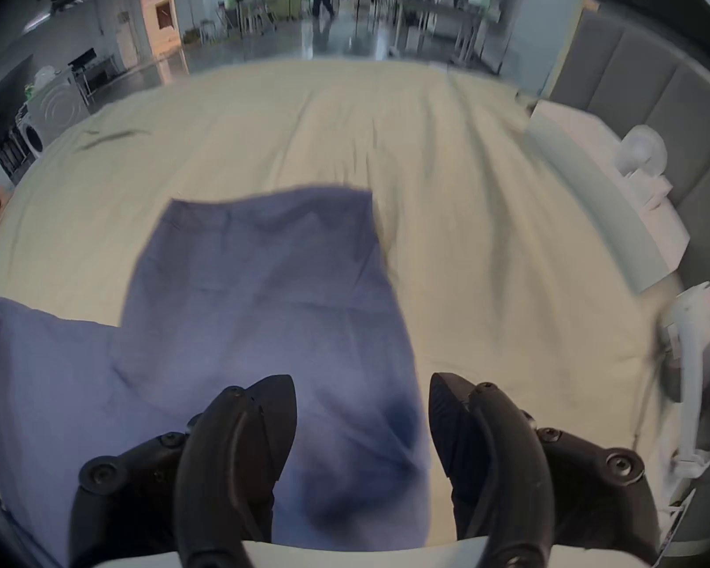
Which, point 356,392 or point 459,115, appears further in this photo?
point 459,115

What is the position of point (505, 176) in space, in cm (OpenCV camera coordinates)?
(16.3, -11.4, 22.3)

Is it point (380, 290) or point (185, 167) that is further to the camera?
point (185, 167)

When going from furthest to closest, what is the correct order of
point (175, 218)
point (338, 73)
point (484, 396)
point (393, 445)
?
point (338, 73) > point (175, 218) > point (393, 445) > point (484, 396)

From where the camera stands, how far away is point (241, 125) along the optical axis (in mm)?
248

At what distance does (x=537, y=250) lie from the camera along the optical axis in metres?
0.180

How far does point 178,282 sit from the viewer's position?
0.504ft

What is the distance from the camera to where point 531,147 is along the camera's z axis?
264mm

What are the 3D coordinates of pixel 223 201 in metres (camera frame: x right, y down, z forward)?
(-0.112, -0.069, 0.188)

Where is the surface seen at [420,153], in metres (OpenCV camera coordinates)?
(0.067, -0.134, 0.229)

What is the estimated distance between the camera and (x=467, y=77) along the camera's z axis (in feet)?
1.332

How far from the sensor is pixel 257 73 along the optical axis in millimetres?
358

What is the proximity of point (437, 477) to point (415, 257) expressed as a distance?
0.141m

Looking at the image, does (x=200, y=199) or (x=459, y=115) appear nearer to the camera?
(x=200, y=199)

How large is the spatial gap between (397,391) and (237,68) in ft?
2.225

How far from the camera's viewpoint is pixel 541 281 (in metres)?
0.166

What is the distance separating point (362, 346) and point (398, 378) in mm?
28

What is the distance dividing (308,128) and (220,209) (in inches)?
5.52

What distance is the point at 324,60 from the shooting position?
1.314 feet

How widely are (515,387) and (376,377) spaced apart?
0.300ft

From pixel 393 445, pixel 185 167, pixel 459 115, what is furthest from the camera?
pixel 459 115

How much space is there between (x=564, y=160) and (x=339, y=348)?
0.355 m

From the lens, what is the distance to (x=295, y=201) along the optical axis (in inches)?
7.42
